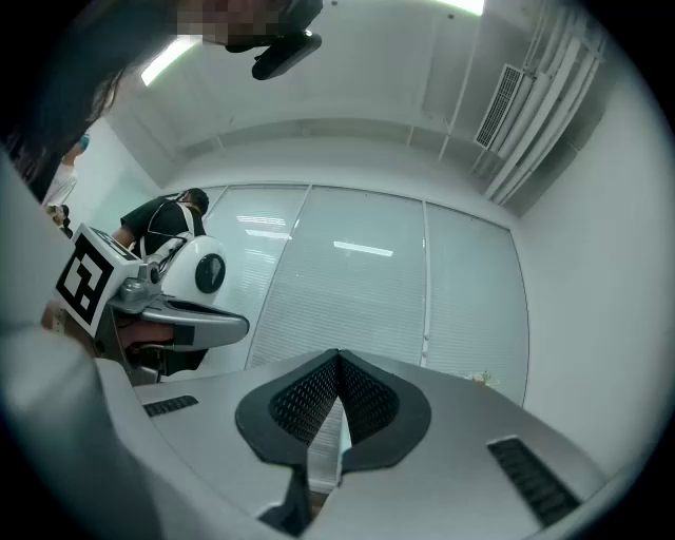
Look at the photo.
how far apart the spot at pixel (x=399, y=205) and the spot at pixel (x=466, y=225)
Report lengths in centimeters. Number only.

67.8

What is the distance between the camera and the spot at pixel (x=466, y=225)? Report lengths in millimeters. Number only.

1220

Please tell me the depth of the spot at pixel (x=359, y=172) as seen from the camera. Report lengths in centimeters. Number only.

149.7

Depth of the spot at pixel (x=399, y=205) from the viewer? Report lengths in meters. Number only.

1.316

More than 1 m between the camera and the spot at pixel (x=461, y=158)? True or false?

true

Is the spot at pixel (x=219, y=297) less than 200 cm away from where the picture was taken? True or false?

true

